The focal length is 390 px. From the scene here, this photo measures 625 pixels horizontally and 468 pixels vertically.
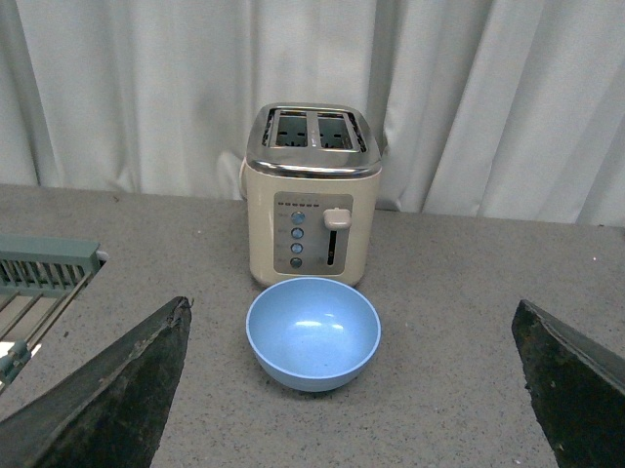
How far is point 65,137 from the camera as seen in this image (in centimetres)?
64.8

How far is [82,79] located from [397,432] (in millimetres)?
653

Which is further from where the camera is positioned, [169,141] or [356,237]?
[169,141]

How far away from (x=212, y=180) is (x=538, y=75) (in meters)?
0.547

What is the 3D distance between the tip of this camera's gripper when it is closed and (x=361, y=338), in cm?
32.7

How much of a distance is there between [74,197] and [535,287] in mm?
769

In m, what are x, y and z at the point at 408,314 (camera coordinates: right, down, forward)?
(0.120, 0.093, 0.484)

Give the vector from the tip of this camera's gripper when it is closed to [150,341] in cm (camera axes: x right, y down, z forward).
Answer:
(-4.3, 0.2, -2.4)

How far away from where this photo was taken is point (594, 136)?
2.028ft

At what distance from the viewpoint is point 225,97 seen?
62.1cm

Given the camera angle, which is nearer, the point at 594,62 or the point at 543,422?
the point at 543,422

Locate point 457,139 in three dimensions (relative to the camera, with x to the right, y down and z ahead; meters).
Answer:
(0.229, -0.157, 0.612)

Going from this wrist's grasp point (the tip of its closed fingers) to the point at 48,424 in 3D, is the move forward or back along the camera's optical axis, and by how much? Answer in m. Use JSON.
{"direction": "back", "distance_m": 0.042}

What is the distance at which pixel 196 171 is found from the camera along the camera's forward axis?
677 mm

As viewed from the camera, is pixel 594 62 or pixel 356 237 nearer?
pixel 356 237

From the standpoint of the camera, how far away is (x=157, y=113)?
63.1 centimetres

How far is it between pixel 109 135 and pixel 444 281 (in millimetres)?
590

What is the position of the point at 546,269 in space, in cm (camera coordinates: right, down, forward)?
(35.5, 4.5, 58.7)

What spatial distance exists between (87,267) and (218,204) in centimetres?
23.6

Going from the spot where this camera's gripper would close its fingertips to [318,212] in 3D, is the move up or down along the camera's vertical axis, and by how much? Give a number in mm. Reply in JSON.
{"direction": "up", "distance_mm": 48}

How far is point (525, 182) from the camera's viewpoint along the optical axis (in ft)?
2.171

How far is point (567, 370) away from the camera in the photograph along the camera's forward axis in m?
0.078

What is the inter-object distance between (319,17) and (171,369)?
22.41 inches

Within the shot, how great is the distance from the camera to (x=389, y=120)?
1.938 ft

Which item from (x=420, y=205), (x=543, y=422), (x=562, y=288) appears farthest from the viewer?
(x=420, y=205)

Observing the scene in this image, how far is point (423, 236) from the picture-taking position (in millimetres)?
646

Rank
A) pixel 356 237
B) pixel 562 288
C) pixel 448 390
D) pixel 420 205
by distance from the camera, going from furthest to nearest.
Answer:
pixel 420 205, pixel 562 288, pixel 356 237, pixel 448 390
